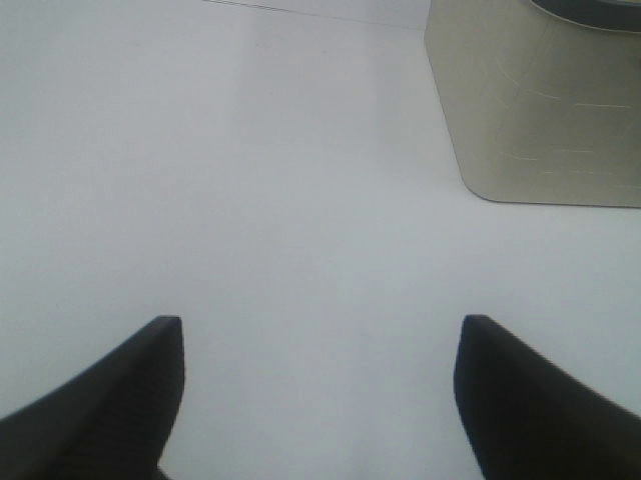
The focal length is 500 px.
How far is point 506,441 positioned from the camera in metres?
0.10

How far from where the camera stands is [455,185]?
1.577 feet

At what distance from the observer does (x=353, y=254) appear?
0.42m

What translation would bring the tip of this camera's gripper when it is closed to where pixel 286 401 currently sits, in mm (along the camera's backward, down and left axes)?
(-219, 89, 23)

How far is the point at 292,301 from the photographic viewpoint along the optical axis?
38.8cm

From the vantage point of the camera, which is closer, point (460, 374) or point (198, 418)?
point (460, 374)

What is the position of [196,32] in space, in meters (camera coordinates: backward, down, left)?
(-0.616, -0.233, 0.151)

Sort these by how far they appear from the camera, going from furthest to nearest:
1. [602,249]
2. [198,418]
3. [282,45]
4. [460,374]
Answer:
1. [282,45]
2. [602,249]
3. [198,418]
4. [460,374]

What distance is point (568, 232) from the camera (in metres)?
0.45

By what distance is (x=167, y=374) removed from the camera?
10.6 centimetres

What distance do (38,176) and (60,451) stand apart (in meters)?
0.45

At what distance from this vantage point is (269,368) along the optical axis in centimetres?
35.3

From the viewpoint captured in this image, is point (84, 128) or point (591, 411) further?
point (84, 128)

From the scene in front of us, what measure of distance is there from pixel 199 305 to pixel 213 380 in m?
0.06

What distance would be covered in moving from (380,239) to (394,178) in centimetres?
7.8

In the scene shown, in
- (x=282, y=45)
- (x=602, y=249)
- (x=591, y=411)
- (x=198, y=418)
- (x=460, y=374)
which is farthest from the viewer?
(x=282, y=45)

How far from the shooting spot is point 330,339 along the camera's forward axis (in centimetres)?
37.0

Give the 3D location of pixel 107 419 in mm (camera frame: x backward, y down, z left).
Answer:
(-80, 31, 34)

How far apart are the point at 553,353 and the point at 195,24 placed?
0.54 metres

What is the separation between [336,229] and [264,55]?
0.897 feet

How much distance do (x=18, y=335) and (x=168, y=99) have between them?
279 mm

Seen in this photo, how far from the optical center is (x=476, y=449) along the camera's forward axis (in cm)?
10.9

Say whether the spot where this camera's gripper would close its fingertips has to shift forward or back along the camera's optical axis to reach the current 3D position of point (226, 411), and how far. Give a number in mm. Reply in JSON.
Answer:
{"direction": "forward", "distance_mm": 212}

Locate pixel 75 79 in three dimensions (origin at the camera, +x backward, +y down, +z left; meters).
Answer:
(-0.543, -0.154, 0.263)

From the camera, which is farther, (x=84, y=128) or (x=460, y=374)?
(x=84, y=128)

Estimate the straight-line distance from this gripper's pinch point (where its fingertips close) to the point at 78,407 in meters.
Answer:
0.06

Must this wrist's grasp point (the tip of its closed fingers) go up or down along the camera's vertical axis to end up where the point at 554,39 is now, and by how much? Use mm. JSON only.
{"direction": "up", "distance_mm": 153}
